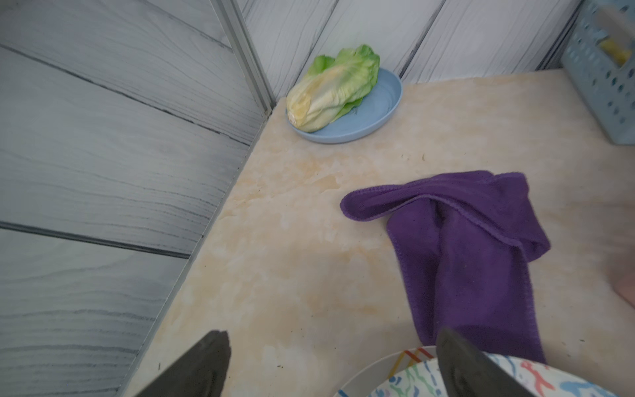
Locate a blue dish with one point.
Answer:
[378, 113]

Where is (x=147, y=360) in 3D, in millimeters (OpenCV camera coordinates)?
(-174, 142, 219)

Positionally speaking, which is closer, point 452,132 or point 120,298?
point 120,298

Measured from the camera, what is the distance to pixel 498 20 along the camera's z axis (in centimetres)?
31.0

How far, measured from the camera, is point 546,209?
0.714 ft

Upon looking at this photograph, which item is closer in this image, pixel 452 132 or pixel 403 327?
pixel 403 327

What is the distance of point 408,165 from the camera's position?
283mm

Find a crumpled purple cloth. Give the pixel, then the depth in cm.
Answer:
(473,248), 19.1 cm

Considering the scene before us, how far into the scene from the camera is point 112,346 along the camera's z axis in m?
0.248

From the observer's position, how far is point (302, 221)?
26.8 cm

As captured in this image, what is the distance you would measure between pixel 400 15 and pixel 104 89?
1.276ft

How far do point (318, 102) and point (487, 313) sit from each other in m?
0.287

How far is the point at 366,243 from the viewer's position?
236mm

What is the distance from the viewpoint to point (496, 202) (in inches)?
8.00

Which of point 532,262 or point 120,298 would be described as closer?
point 532,262

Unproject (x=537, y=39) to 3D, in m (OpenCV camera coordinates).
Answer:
(0.303, -0.222, 0.314)

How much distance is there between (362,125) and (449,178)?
0.476ft

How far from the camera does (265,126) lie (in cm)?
40.3

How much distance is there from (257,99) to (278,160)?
0.565 ft
